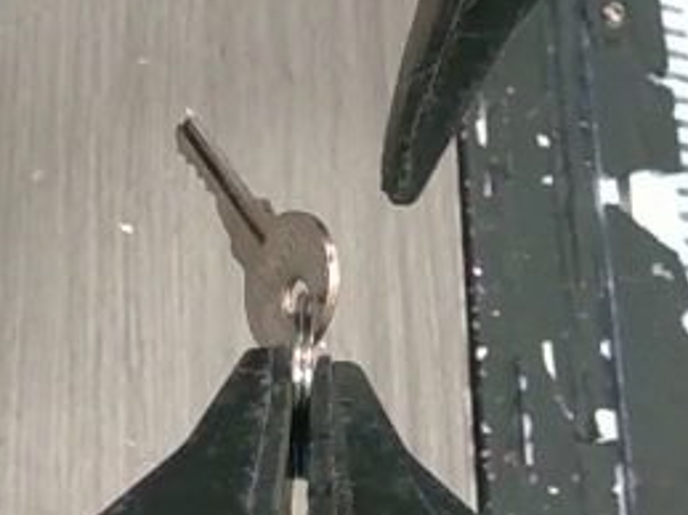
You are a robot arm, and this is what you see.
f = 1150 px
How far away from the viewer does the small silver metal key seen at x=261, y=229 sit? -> Around 14.6 cm.
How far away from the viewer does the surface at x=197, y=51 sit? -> Around 40.6 cm.
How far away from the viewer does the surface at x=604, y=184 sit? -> Around 46.7 cm.
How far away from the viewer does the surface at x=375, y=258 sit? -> Around 41.6 cm.
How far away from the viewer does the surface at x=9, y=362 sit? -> Around 35.0 cm.
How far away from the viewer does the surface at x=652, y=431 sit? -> Around 44.4 cm.
